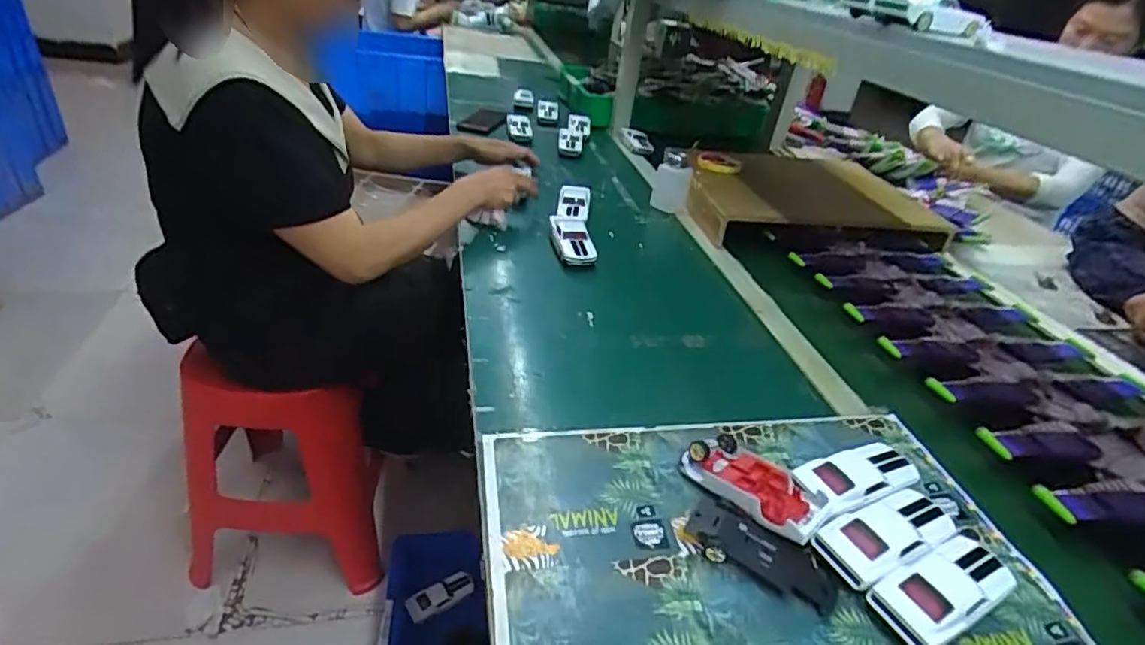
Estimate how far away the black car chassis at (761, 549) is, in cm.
47.1
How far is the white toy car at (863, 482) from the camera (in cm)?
53.9
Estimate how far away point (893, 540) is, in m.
0.473
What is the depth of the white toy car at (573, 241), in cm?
90.9
